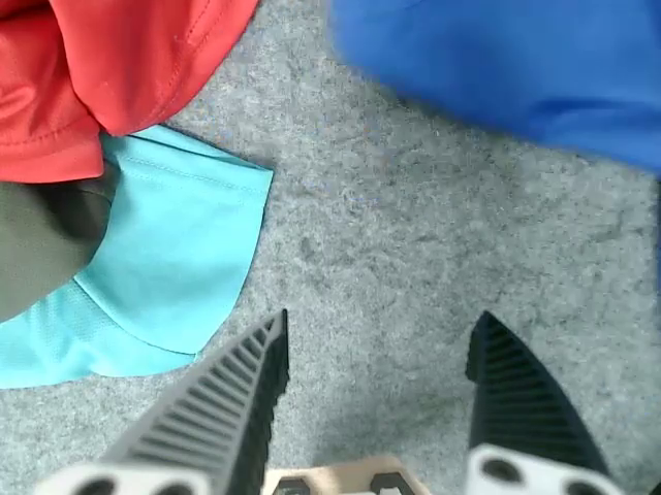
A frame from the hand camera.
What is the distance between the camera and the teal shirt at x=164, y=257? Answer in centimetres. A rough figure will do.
Around 22 centimetres.
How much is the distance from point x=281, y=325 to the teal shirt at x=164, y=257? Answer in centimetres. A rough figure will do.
approx 12 centimetres
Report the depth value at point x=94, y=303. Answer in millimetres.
Estimated at 212 millimetres.
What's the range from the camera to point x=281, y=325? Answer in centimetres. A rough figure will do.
Roughly 12 centimetres.
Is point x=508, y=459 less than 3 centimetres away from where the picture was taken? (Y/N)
N.
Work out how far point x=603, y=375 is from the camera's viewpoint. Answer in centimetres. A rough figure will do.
Maybe 25 centimetres.
